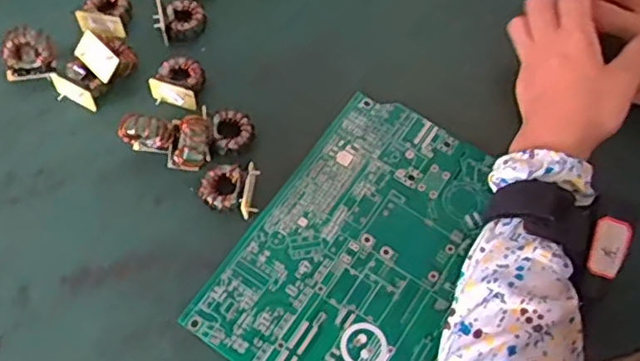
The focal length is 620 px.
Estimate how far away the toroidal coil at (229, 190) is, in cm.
43.7
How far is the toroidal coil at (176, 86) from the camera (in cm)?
47.1
